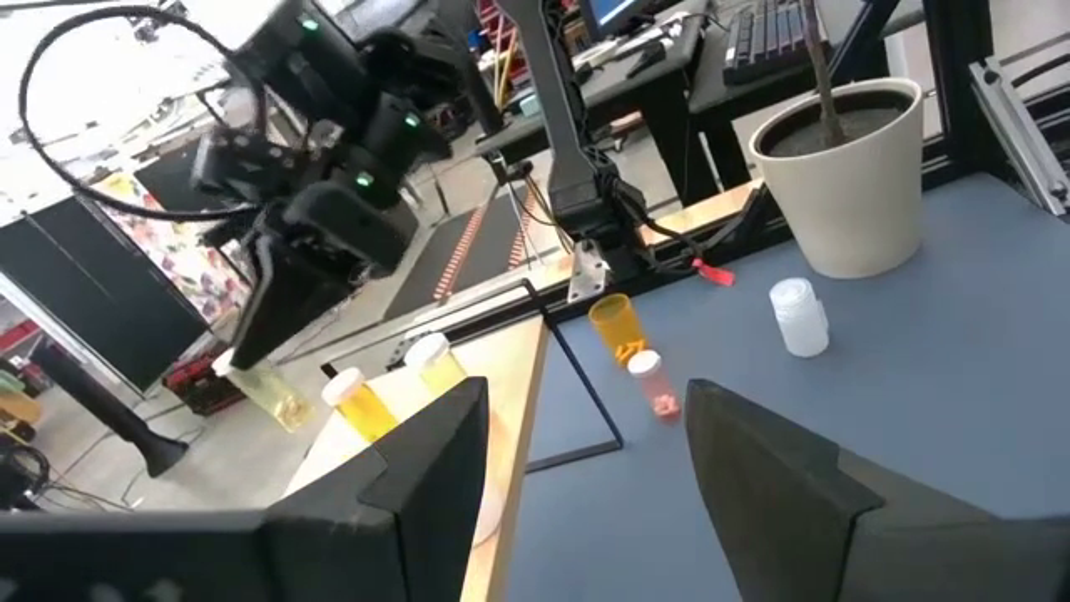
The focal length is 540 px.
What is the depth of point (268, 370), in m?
0.33
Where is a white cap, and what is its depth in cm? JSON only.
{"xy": [343, 385], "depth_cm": 32.8}
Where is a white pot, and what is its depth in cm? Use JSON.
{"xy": [845, 189], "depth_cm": 43.0}
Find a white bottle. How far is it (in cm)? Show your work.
Pixel: (796, 306)
Edge pixels: (789, 280), (814, 354)
Size in pixels = sqrt((814 - 789)^2 + (354 - 280)^2) = 78 px
Physical size ≈ 6.6 cm
Depth = focal length * physical size / size in pixels = 540 * 6.6 / 78 = 45.7 cm
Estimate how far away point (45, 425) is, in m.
4.04
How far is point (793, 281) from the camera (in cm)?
43.4
